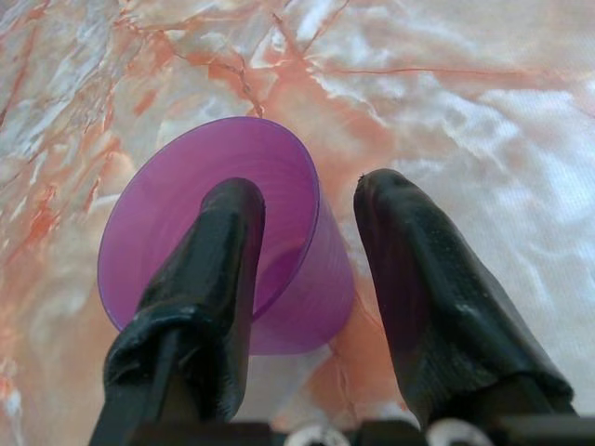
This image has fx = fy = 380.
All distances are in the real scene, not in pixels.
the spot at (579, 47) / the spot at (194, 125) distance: 22.0 cm
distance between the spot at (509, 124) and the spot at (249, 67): 17.7 cm
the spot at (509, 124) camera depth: 16.6 cm
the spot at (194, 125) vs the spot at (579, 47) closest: the spot at (579, 47)
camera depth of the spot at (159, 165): 13.8 cm
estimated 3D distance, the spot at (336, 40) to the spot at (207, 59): 11.1 cm
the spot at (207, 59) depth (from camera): 29.9 cm
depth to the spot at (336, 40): 24.4 cm
